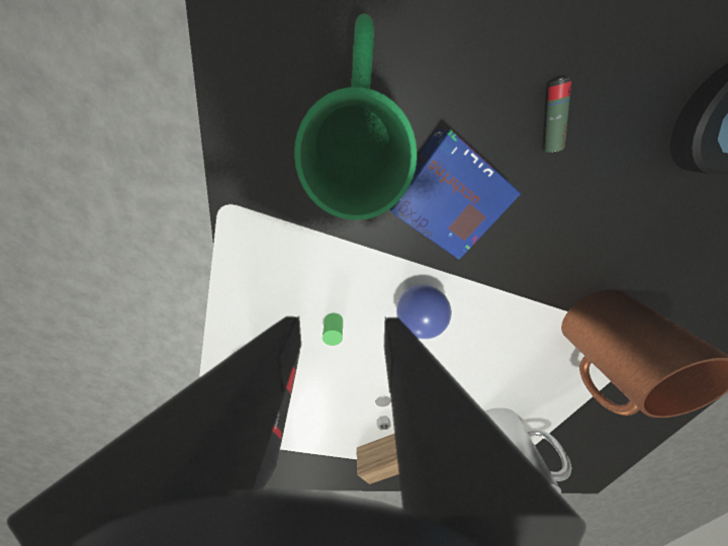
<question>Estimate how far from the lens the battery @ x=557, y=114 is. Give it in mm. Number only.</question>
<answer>206</answer>
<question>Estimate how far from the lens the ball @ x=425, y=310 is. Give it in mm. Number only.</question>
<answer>247</answer>
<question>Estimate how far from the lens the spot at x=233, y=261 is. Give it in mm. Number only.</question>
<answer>266</answer>
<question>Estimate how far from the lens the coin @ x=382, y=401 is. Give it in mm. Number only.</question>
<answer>388</answer>
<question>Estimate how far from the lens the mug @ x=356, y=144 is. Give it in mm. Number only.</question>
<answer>216</answer>
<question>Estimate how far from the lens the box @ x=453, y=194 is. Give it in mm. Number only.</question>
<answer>211</answer>
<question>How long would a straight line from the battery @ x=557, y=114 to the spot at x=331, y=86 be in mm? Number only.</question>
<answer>178</answer>
